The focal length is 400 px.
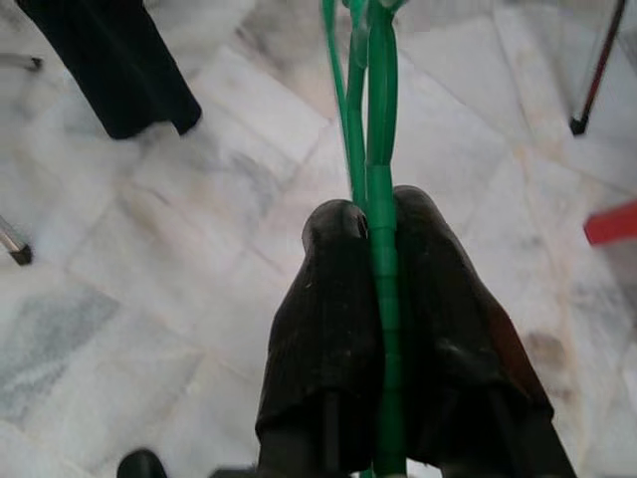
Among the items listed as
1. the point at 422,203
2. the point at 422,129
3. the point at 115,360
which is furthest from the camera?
the point at 422,129

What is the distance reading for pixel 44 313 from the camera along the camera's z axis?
697 mm

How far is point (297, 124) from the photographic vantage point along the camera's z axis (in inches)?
31.61

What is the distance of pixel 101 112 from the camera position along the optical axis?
21.97 inches

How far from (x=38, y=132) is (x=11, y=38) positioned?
264mm

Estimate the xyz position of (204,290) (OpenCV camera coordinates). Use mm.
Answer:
(-198, 103, 699)

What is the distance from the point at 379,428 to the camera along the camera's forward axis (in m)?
0.062

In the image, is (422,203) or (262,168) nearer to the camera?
(422,203)

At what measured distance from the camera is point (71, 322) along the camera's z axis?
27.17 inches

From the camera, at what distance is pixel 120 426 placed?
63.2 centimetres

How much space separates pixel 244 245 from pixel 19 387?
1.432 ft

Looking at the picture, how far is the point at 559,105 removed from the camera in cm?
81.0

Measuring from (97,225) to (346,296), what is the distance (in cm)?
81.3

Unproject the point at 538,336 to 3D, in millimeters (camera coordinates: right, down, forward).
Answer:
(371, 175, 662)

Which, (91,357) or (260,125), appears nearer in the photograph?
(91,357)

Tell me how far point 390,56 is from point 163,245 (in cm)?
71.8

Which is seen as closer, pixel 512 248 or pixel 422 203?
pixel 422 203

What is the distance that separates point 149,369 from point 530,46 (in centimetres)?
98.7

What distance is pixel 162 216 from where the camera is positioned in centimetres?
75.2

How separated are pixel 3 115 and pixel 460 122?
0.966m

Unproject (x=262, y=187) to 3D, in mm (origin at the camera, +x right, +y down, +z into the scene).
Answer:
(-105, -83, 760)

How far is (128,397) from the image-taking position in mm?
646

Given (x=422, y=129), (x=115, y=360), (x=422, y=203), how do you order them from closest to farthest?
1. (x=422, y=203)
2. (x=115, y=360)
3. (x=422, y=129)
